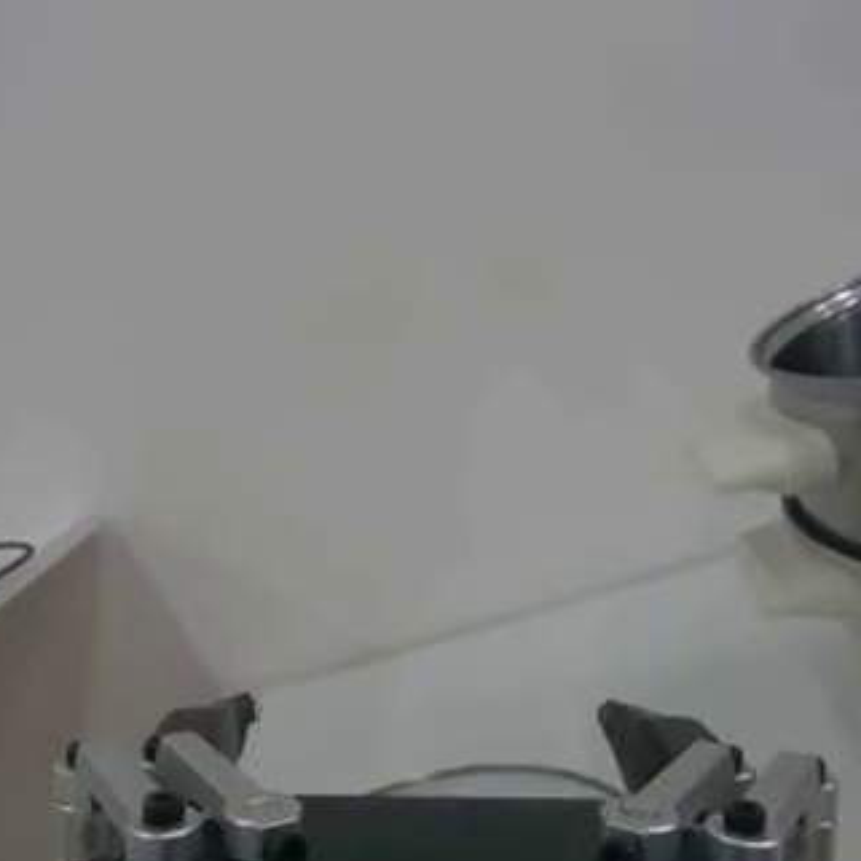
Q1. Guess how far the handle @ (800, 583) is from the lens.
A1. 14.7 in.

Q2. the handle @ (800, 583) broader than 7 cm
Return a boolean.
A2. False

